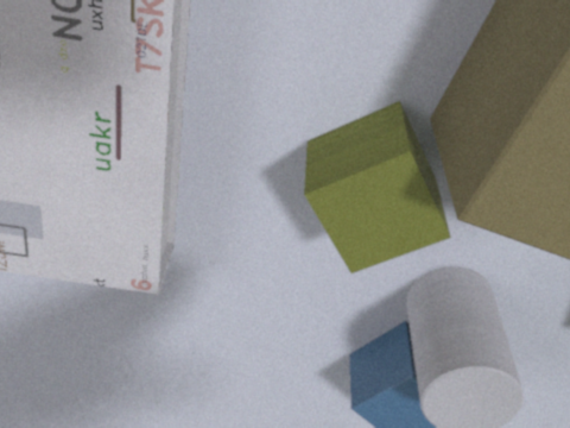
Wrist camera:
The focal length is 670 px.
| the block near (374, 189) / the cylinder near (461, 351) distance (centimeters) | 5 |
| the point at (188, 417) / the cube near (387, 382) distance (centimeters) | 9 |
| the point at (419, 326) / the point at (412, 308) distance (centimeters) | 1 |
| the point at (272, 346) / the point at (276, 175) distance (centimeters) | 7 |
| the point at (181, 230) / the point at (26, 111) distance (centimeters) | 6 |
